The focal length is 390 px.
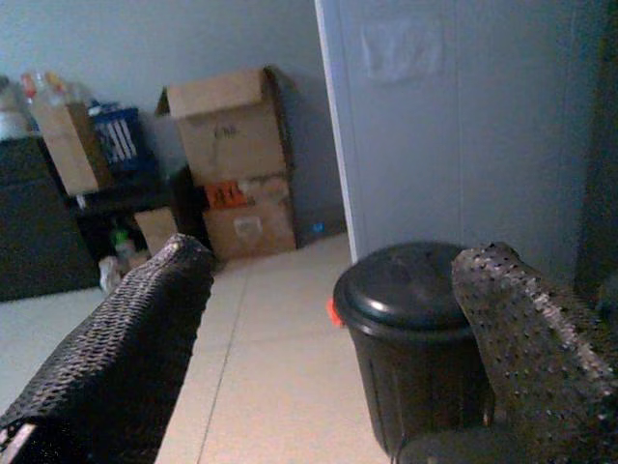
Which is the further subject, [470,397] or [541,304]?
[470,397]

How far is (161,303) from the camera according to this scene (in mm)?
70

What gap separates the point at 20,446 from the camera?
0.213ft

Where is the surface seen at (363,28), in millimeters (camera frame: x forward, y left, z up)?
(915, -125, 460)

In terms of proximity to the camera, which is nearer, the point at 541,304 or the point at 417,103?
the point at 541,304

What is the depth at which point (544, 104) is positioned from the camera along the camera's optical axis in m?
0.966

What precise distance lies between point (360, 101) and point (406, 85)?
0.115 metres

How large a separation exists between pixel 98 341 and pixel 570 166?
3.948ft

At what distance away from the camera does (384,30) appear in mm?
915

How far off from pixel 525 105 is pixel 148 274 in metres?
1.097

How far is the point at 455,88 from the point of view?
0.957 metres

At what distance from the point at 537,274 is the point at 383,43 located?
96.4 cm

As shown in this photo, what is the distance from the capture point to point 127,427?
0.068 metres

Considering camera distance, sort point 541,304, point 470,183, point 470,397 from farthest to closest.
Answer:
point 470,183 > point 470,397 > point 541,304

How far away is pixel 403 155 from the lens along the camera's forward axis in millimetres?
1014

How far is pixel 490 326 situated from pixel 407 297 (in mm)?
690

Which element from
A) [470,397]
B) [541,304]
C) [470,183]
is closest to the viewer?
[541,304]

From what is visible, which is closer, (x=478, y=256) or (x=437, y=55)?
(x=478, y=256)

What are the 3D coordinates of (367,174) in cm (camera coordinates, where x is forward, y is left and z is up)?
(103.3, -15.2, 13.4)

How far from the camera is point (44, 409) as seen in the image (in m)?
0.065

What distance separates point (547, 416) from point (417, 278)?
746 millimetres

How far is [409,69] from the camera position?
943 mm

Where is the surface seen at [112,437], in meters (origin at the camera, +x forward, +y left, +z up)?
(0.067, 0.034, -0.037)
